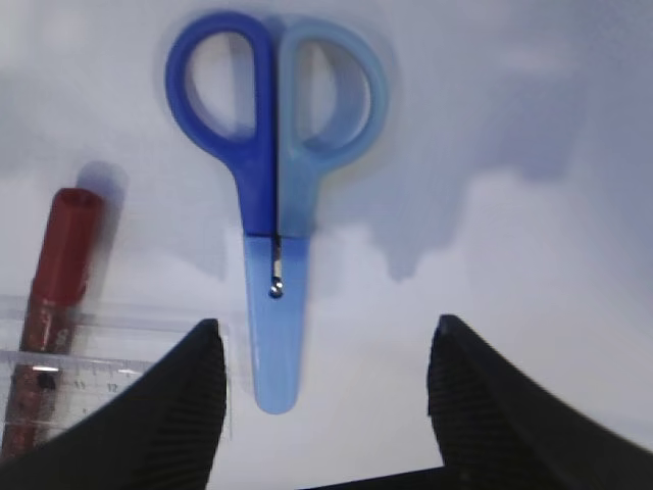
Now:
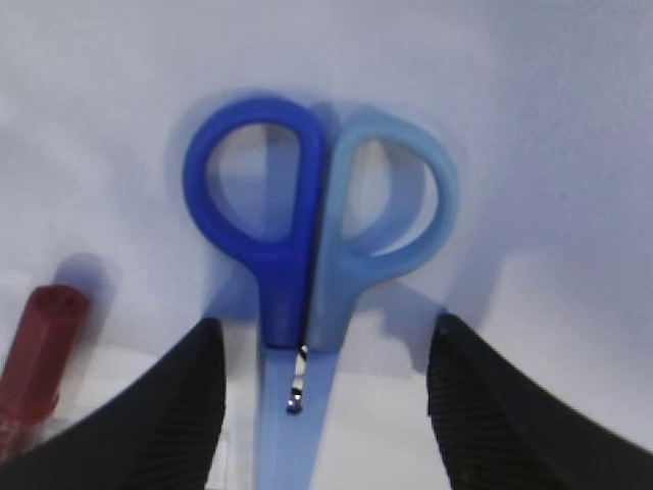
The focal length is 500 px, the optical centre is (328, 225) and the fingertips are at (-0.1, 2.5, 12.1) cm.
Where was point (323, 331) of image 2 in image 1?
[291, 219]
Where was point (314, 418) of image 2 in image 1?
[295, 300]
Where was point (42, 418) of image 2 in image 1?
[73, 302]
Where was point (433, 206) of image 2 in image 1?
[367, 101]
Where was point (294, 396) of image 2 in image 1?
[275, 283]
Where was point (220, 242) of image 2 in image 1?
[202, 144]
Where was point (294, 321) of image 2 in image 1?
[267, 211]
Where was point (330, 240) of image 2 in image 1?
[285, 136]
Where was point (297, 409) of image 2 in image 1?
[279, 295]
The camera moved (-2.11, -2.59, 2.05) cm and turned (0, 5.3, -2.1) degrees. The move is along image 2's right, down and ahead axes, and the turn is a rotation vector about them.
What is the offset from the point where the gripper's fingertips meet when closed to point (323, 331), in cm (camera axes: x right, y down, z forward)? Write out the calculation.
Match in image 1: (291, 219)
Lens distortion: small
Without the rotation = (291, 219) rotated by (0, -5.3, 2.1) degrees = (244, 217)
Shift in y = 217 - 331 = -114 px
Pixels from centre = 217 - 225 = -8 px
Depth = (focal length * move down - pixels from centre * move ahead) / shift = (500 * (-2.59) - (-8) * 2.05) / (-114) = (-1295 - (-16.4)) / (-114) = -1278.6 / (-114) = 11.2 cm
Right of the camera = (x - centre x) * depth / focal length = (323 - 328) * 11.2 / 500 = -0.1 cm
Down from the camera = (y - centre y) * depth / focal length = (331 - 225) * 11.2 / 500 = 2.4 cm
Offset = (right, down, depth) - fingertips = (-0.1, 2.4, 11.2) - (-0.1, 2.5, 12.1) = (0.0, -0.1, -0.9) cm
Between the fingers? yes
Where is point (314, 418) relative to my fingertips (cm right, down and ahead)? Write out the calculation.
Match in image 1: (295, 300)
Lens distortion: small
Without the rotation = (295, 300) rotated by (0, -5.3, 2.1) degrees = (245, 299)
Shift in y = 299 - 418 = -119 px
Pixels from centre = 299 - 225 = 74 px
Depth = (focal length * move down - pixels from centre * move ahead) / shift = (500 * (-2.59) - 74 * 2.05) / (-119) = (-1295 - 151.7) / (-119) = -1446.7 / (-119) = 12.2 cm
Right of the camera = (x - centre x) * depth / focal length = (314 - 328) * 12.2 / 500 = -0.3 cm
Down from the camera = (y - centre y) * depth / focal length = (418 - 225) * 12.2 / 500 = 4.7 cm
Offset = (right, down, depth) - fingertips = (-0.3, 4.7, 12.2) - (-0.1, 2.5, 12.1) = (-0.2, 2.2, 0.1) cm
Between the fingers? no
